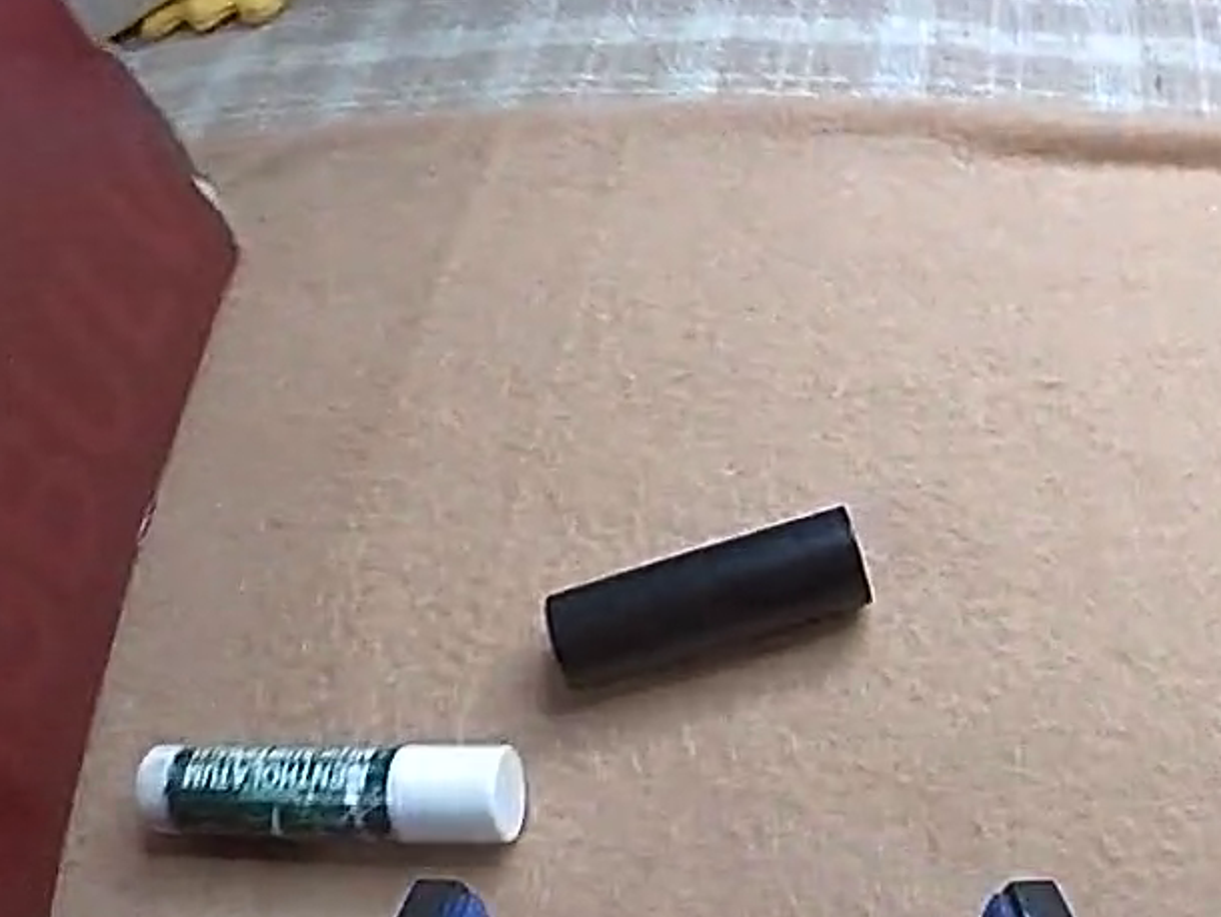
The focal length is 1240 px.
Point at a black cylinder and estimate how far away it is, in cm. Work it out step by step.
Location: (751, 587)
Endpoints: (551, 648), (862, 556)
Size in pixels = sqrt((862 - 551)^2 + (648 - 556)^2) = 324 px
Actual size ≈ 5.1 cm
Distance from the camera = focal length * actual size / size in pixels = 1240 * 5.1 / 324 = 19.5 cm
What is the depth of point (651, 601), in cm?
19.7
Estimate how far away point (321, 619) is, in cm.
22.4
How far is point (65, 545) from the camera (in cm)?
21.5
